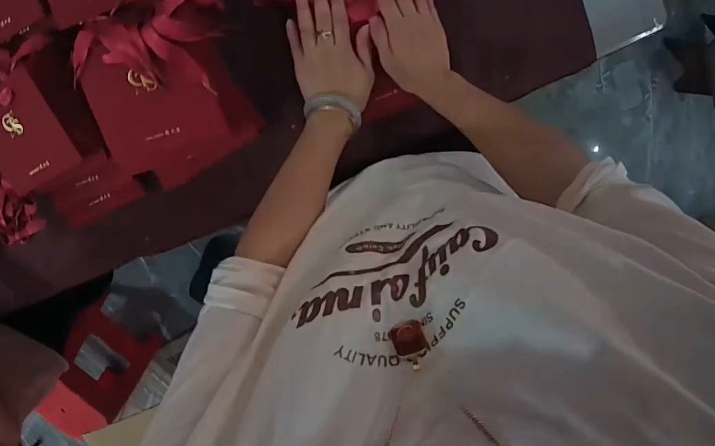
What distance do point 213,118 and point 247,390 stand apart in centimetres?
30.0

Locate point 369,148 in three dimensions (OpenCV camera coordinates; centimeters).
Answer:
(1.8, -10.4, 58.8)

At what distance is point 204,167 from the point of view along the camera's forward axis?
505 millimetres

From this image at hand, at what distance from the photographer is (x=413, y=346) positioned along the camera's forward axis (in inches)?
9.27

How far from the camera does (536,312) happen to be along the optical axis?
0.668ft

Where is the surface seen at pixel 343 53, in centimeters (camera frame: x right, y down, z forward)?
(-1.2, -18.5, 43.9)

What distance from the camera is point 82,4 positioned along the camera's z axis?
0.341m

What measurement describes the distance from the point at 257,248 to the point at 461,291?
0.189 meters

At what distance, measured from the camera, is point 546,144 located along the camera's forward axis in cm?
36.3

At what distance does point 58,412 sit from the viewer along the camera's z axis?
1112 millimetres

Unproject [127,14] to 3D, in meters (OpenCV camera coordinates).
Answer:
(-0.245, -0.224, 0.369)

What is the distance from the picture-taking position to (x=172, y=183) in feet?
1.651

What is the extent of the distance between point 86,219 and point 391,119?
1.535 ft

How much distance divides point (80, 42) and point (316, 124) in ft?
0.875

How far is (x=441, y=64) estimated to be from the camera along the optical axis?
0.450 m

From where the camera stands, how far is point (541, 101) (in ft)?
4.758

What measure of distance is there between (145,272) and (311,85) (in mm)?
1259
